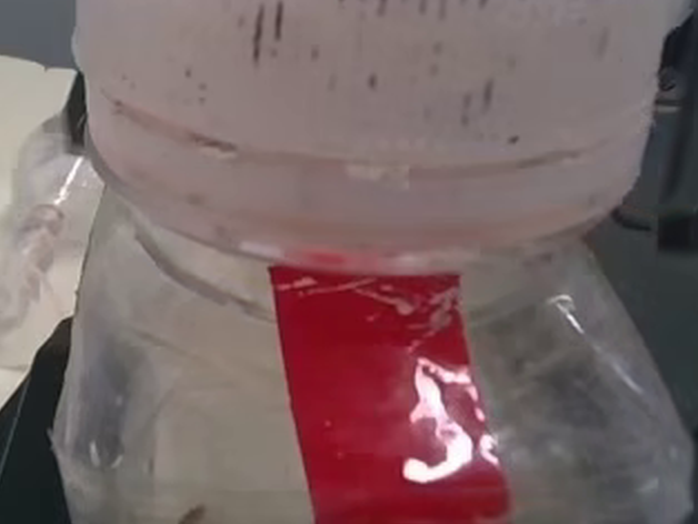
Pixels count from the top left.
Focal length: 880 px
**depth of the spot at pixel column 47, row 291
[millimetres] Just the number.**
423

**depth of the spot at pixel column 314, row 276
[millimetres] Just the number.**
61

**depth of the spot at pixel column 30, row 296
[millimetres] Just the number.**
417

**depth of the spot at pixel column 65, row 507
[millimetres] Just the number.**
62

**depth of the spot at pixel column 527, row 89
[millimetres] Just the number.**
59

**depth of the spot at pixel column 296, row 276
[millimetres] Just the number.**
61

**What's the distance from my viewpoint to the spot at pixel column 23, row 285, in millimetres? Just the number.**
422

